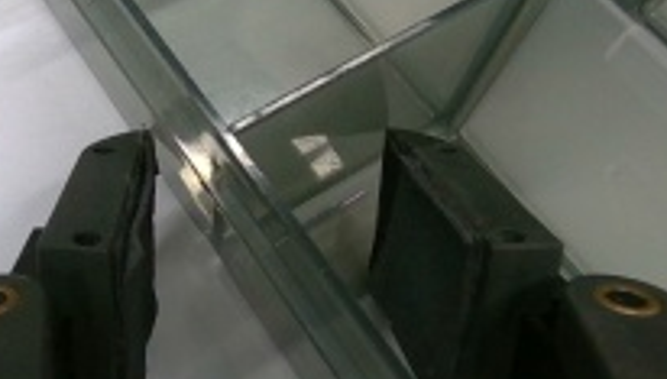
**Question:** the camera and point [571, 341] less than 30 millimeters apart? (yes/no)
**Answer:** no

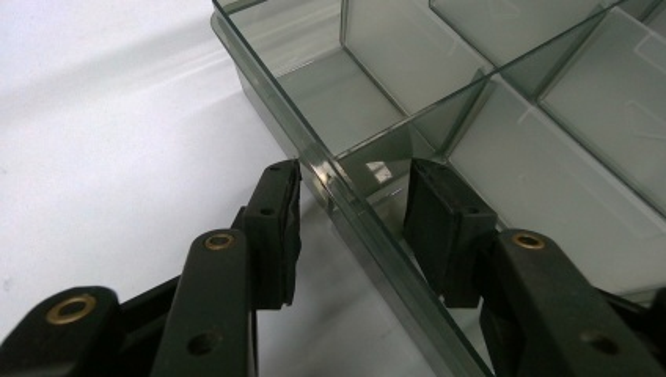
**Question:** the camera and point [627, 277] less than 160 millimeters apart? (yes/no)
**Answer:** yes

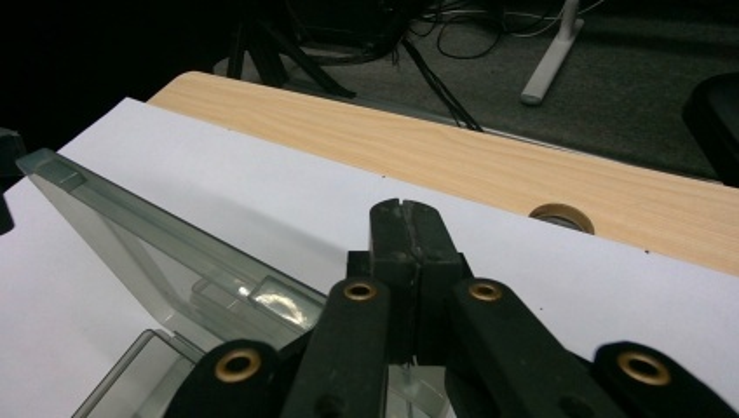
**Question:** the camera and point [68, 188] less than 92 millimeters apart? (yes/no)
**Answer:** no

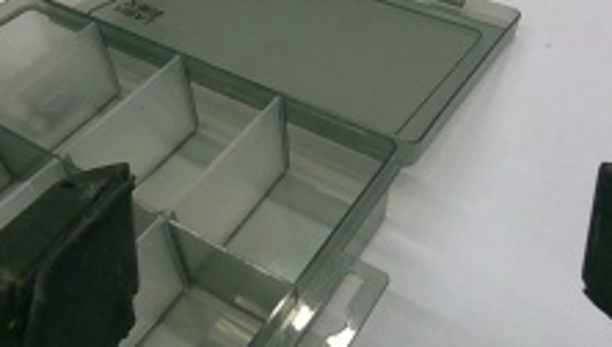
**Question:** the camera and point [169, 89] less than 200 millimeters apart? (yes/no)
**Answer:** no

